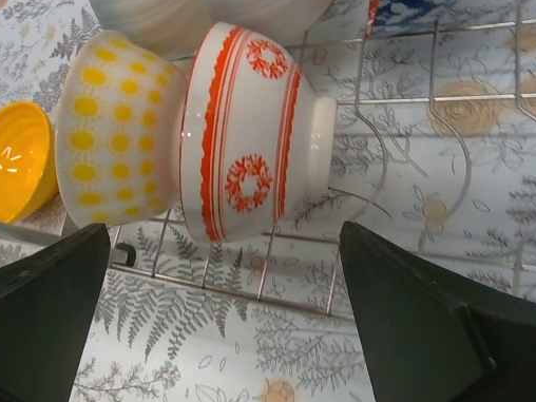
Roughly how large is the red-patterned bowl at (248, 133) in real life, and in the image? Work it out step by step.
True size ≈ 9.3 cm
Edges: (246, 238), (266, 37)
Size in the image = √((266 - 246)² + (238 - 37)²) = 202 px
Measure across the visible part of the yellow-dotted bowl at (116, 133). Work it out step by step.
True size ≈ 10.4 cm
Edges: (111, 225), (126, 37)
Size in the image = √((126 - 111)² + (225 - 37)²) = 189 px
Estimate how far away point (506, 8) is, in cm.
25.6
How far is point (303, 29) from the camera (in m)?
0.246
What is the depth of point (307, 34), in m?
0.321
